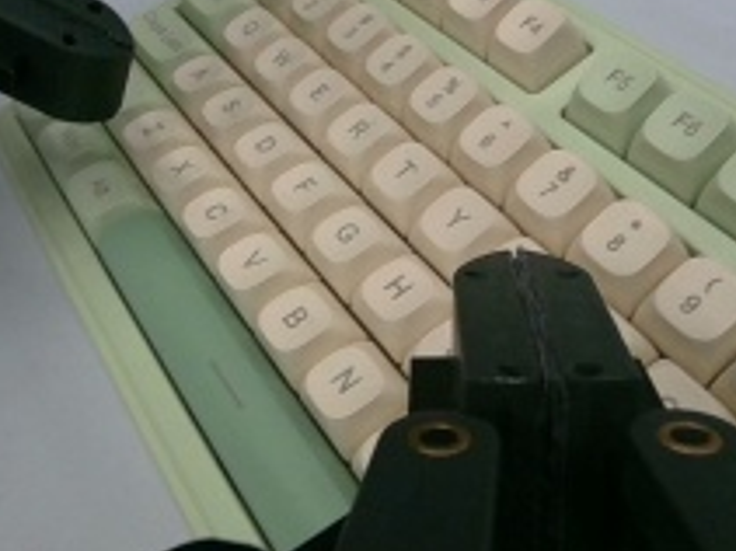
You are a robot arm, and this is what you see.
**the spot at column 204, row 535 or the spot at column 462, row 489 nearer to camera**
spot at column 462, row 489

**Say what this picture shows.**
A black robot gripper is held over a green and cream keyboard.

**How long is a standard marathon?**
About 42.2 kilometres

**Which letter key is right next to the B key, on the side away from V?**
The N key is next to the B key, on the side away from V.

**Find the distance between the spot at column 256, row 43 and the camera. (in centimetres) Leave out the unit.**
20.9

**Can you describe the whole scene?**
A keyboard with a pale green case, cream letter keys and a green space bar lies at an angle on a plain, light grey surface. A black gripper with closed jaws reaches in from the bottom and covers some of the keys. Another black mechanical part pokes in at the top left corner.

